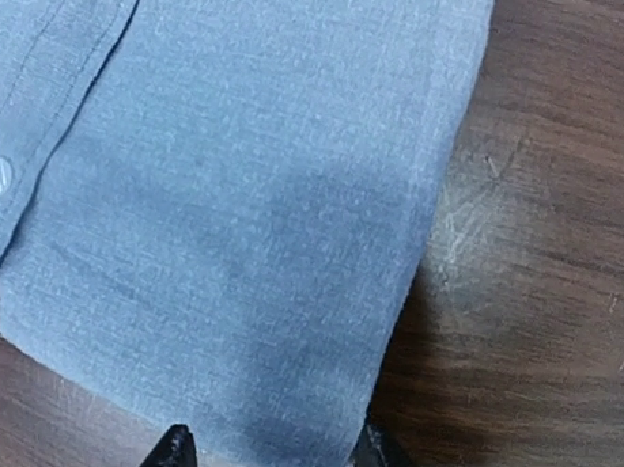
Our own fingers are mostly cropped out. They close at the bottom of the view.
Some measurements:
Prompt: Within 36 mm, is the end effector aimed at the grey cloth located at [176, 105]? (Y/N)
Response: N

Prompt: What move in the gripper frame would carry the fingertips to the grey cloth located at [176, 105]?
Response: 29 mm left, 61 mm up, 69 mm forward

